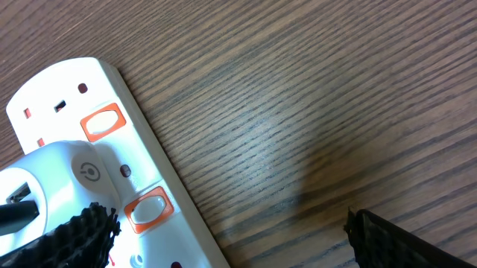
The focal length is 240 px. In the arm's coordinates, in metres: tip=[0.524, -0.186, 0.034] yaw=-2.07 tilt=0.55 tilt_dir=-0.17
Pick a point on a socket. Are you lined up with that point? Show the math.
Socket: at (161, 171)
Going straight down, the gripper lands at: (250, 202)
Gap right in the picture ≈ -0.046 m
Gap up in the picture ≈ 0.017 m
Picture right, in the arm's axes = (cos(yaw), sin(yaw)) = (cos(-2.07), sin(-2.07)) = (-0.479, -0.878)
Picture up, in the arm's axes = (-sin(yaw), cos(yaw)) = (0.878, -0.479)
Move = gap right * picture right + gap up * picture up = -0.046 * (-0.479, -0.878) + 0.017 * (0.878, -0.479) = (0.037, 0.032) m
Goal = tip + move = (0.524, -0.186) + (0.037, 0.032) = (0.561, -0.154) m
Distance to move = sqrt(0.037^2 + 0.032^2) = 0.049 m
Lined up (within 0.02 m)? 0.049 >= 0.02, so no
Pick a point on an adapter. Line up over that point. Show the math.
Adapter: at (51, 175)
Going straight down, the gripper lands at: (250, 202)
Gap right in the picture ≈ -0.071 m
Gap up in the picture ≈ 0.017 m
Picture right, in the arm's axes = (cos(yaw), sin(yaw)) = (cos(-2.07), sin(-2.07)) = (-0.479, -0.878)
Picture up, in the arm's axes = (-sin(yaw), cos(yaw)) = (0.878, -0.479)
Move = gap right * picture right + gap up * picture up = -0.071 * (-0.479, -0.878) + 0.017 * (0.878, -0.479) = (0.049, 0.054) m
Goal = tip + move = (0.524, -0.186) + (0.049, 0.054) = (0.573, -0.132) m
Distance to move = sqrt(0.049^2 + 0.054^2) = 0.073 m
Lined up before the move (within 0.02 m)? 0.073 >= 0.02, so no
